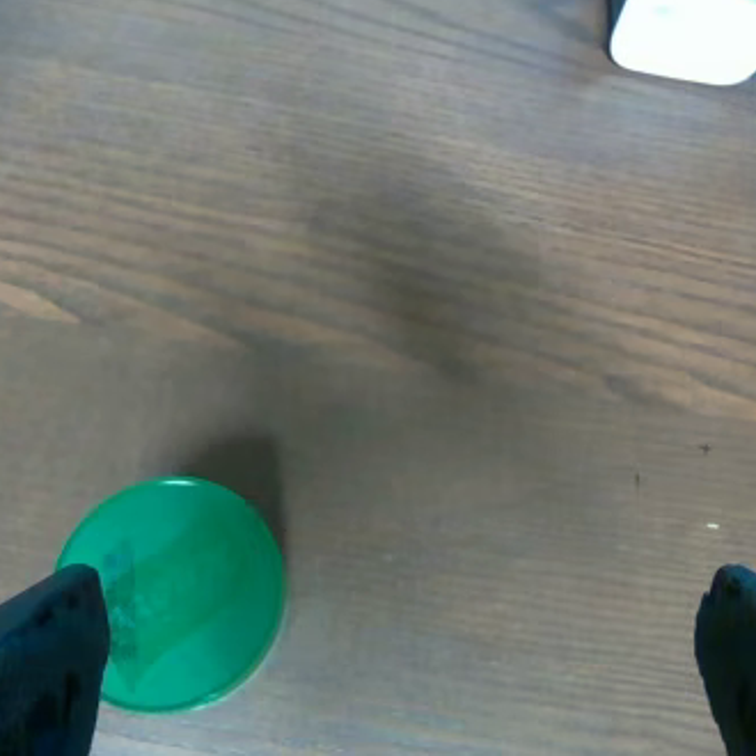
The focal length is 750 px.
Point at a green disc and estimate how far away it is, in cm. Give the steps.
Pixel: (175, 541)
Edge pixels: (142, 485), (217, 697)
Apparent span = √((217 - 142)² + (697 - 485)²) = 225 px
True span ≈ 6.2 cm
Depth = focal length · true span / apparent span = 750 · 6.2 / 225 = 20.7 cm
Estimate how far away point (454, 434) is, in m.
0.327
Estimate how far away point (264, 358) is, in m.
0.329
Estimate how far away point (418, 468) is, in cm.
31.8
